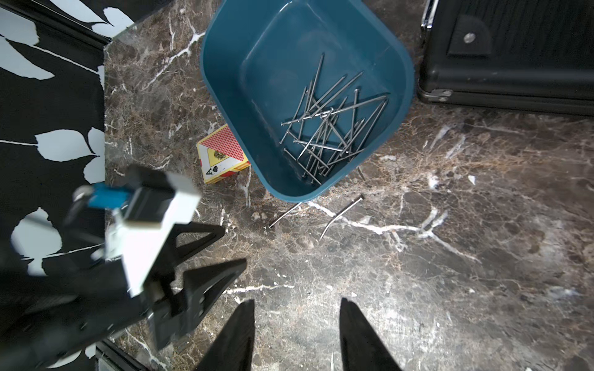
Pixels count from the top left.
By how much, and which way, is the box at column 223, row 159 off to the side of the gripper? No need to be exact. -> 0.11 metres left
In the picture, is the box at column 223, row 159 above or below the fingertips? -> above
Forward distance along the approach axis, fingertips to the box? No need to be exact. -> 0.24 metres
